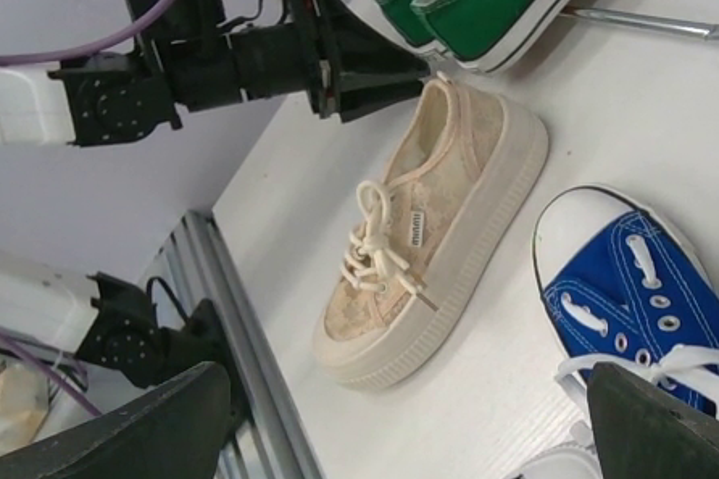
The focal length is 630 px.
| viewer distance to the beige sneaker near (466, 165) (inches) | 17 |
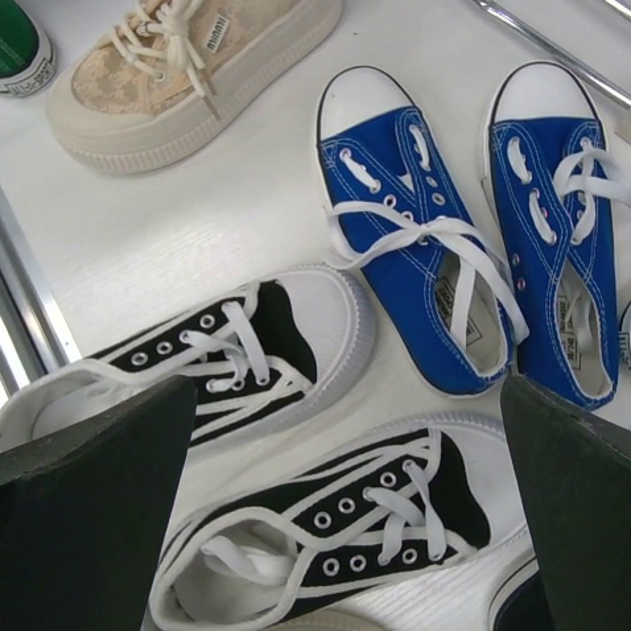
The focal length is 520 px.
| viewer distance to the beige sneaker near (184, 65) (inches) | 13 |
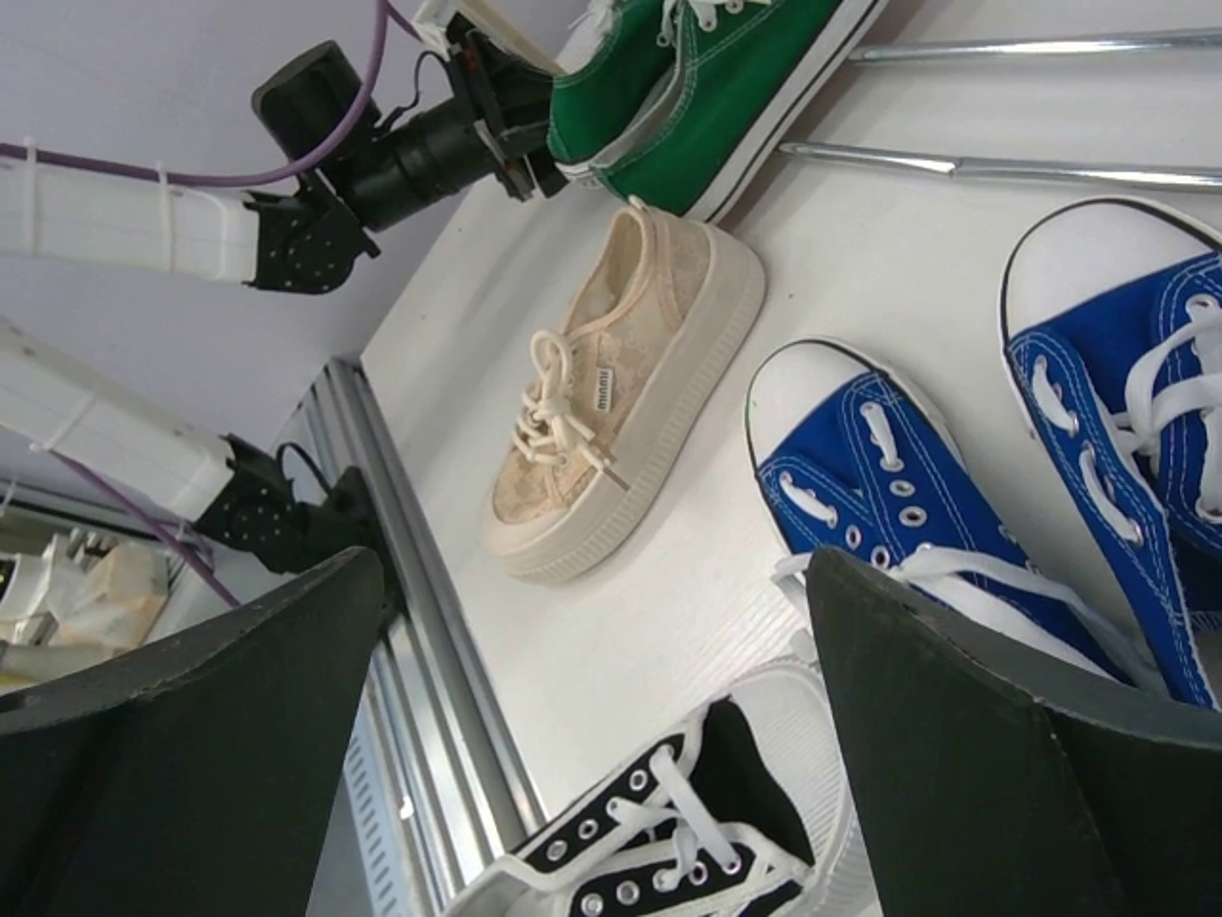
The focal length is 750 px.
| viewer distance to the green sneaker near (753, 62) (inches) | 16 |
